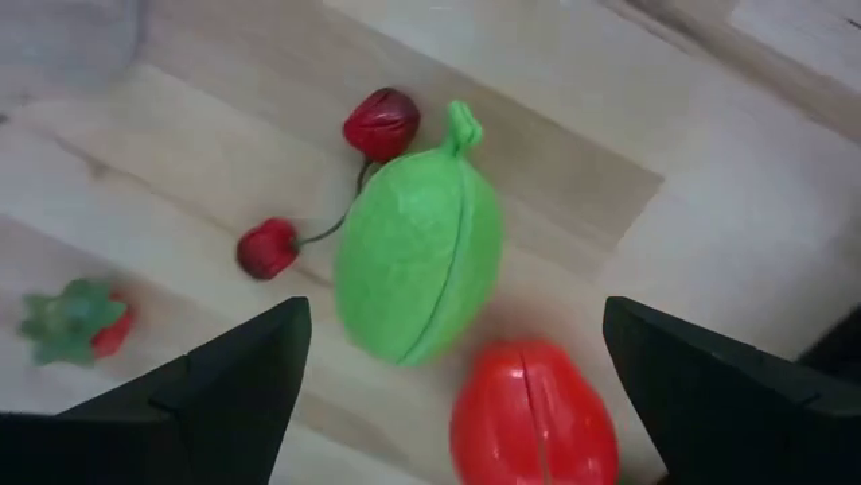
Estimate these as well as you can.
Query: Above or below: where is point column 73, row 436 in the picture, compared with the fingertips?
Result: Point column 73, row 436 appears below the fingertips in the picture.
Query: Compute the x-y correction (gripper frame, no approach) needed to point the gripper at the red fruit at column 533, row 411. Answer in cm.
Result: It's 2.3 cm to the right and 4.5 cm down.
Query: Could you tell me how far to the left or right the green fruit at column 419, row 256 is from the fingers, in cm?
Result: 1.3 cm to the left, approximately.
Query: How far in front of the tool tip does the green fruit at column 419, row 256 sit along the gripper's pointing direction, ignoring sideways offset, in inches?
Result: 0.4 in along the approach axis.
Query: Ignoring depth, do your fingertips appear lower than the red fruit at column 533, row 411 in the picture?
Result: No.
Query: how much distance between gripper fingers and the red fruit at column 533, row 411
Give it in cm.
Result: 5.3 cm.
